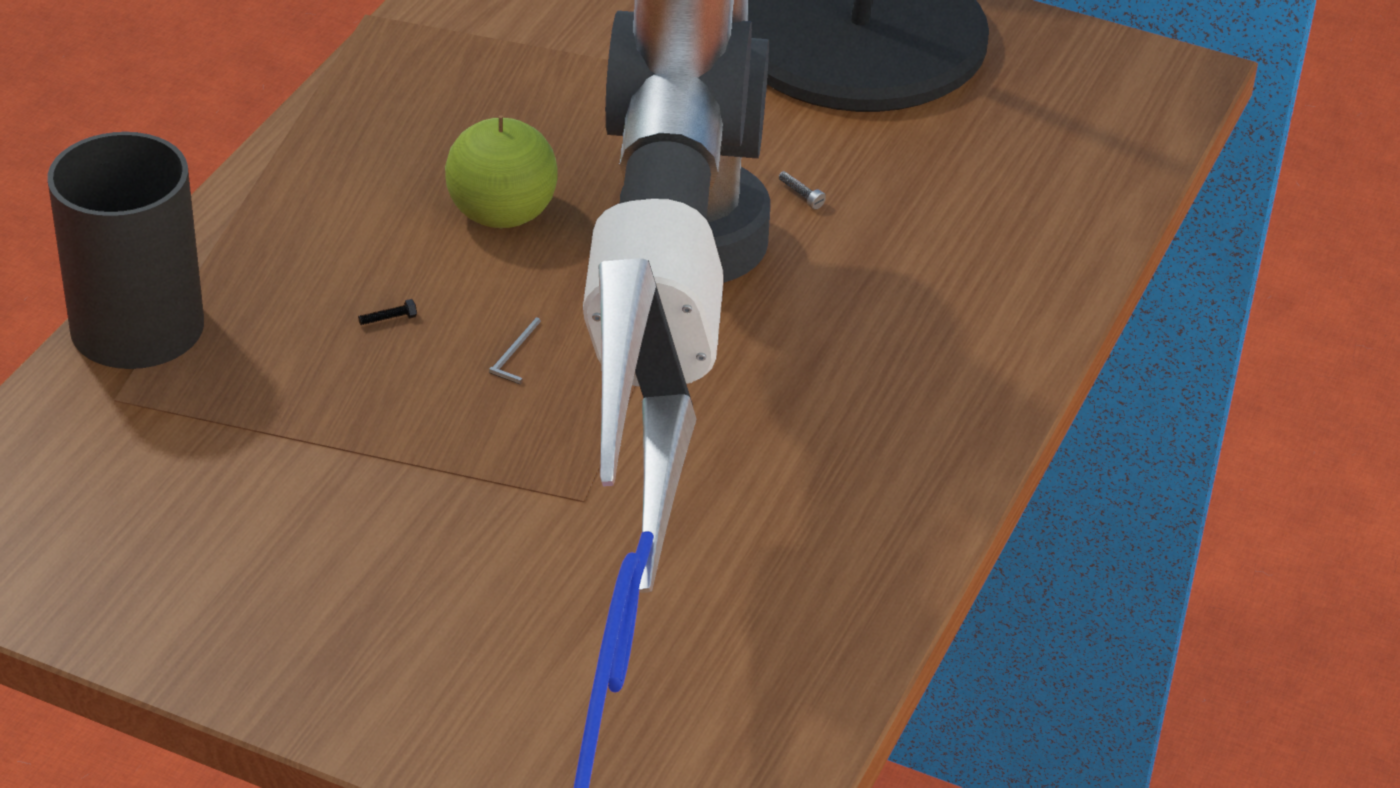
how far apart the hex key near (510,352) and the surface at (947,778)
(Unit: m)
1.05 m
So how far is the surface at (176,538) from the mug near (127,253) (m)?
0.16 m
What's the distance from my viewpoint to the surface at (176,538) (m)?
1.45 m
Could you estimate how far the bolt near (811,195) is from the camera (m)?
1.67 m
